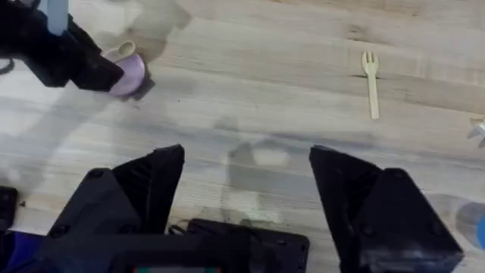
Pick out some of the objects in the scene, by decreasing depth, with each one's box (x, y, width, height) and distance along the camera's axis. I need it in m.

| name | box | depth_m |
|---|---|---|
| wooden fork | [361, 52, 18, 67] | 0.462 |
| wooden spoon | [102, 40, 34, 23] | 0.460 |

